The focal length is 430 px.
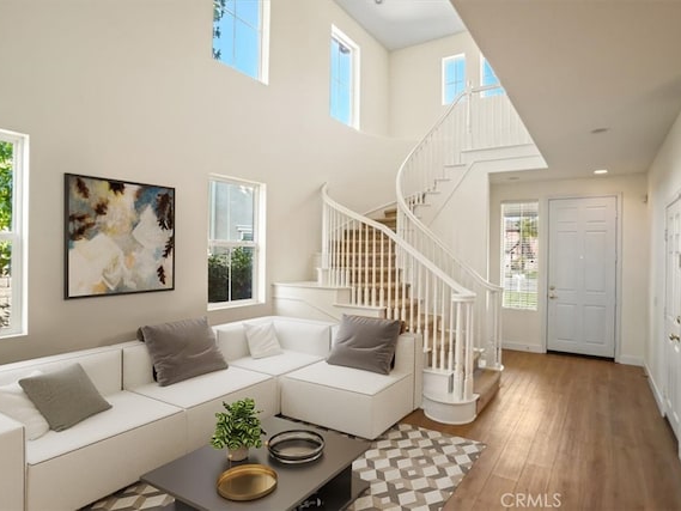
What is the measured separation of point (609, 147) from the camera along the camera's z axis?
4.33 meters

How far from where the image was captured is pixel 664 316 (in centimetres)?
402

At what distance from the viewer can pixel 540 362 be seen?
5753 mm

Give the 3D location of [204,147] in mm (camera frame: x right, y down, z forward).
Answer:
(-1283, -1013, 4102)

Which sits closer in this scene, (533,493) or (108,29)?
(533,493)

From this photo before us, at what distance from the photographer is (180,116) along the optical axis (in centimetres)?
387

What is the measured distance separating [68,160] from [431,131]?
422 centimetres

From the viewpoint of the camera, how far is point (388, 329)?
371 centimetres

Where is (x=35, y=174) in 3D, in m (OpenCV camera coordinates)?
(-2.04, -0.55, 2.94)

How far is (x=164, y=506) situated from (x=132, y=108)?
2873 mm

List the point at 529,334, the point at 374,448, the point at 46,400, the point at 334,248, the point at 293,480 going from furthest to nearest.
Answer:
the point at 529,334, the point at 334,248, the point at 374,448, the point at 46,400, the point at 293,480

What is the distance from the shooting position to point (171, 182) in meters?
3.83

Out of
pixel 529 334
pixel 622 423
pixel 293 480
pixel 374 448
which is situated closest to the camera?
pixel 293 480

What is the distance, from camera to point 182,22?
3876mm

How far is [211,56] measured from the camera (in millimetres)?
4152

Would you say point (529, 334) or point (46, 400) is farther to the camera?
point (529, 334)

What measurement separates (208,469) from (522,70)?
2.84m

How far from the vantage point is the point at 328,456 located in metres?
2.25

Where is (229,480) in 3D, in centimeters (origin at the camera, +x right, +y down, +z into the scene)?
(-52, 105, 204)

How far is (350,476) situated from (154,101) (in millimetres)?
3240

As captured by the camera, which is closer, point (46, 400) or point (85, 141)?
point (46, 400)

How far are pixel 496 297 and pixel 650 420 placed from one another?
6.15 ft

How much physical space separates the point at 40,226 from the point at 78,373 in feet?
3.50
